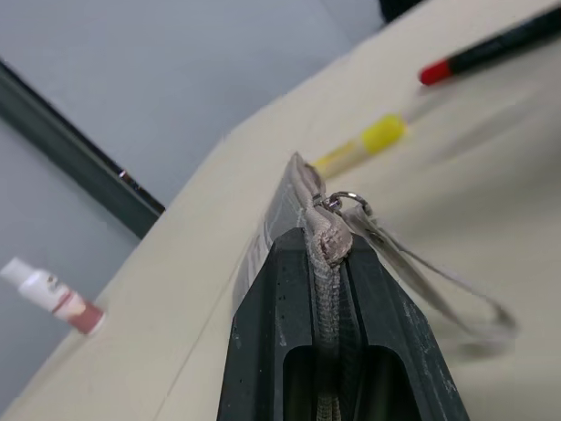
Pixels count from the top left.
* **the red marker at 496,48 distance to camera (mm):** 292
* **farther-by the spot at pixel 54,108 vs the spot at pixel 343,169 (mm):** 466
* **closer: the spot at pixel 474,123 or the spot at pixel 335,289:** spot at pixel 335,289
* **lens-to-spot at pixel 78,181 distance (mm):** 863
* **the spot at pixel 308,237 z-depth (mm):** 80
